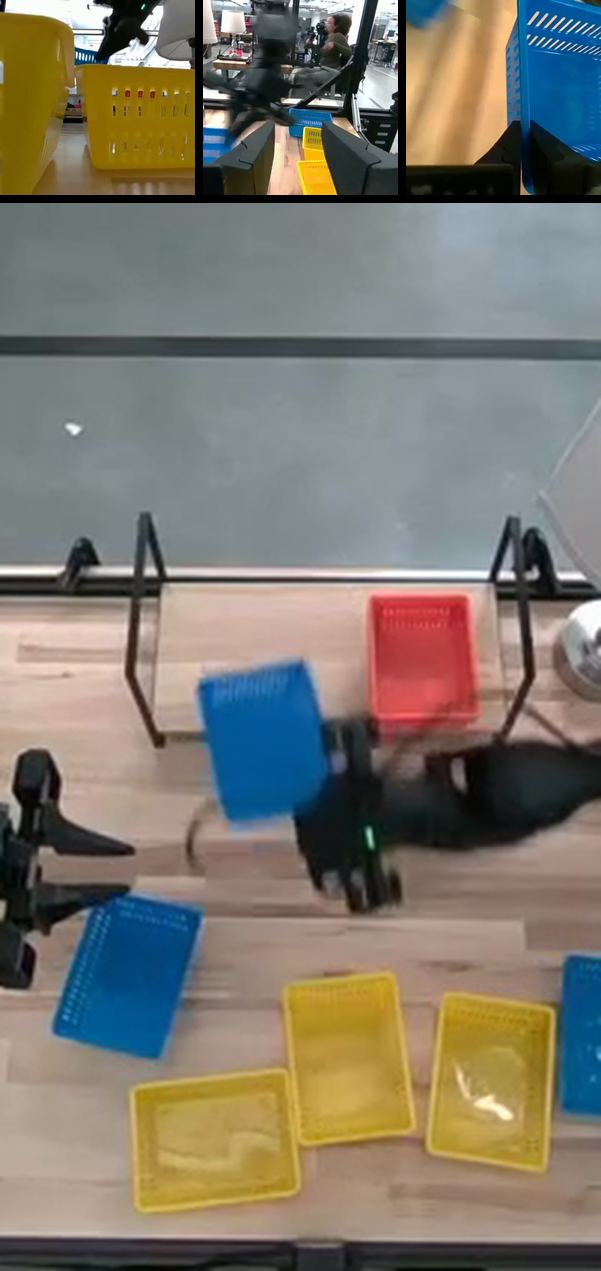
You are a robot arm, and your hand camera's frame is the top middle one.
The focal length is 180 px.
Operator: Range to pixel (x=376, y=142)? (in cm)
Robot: Pixel (x=376, y=142) has a depth from the camera of 84.1 cm.
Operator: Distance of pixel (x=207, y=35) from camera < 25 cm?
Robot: no
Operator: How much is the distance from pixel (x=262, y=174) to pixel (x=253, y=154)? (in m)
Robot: Measured point to point, pixel (x=262, y=174) and pixel (x=253, y=154) are 0.012 m apart.
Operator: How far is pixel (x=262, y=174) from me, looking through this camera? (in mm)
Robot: Seen from the camera, pixel (x=262, y=174) lies at a depth of 68 mm.
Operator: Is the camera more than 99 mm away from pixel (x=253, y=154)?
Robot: no
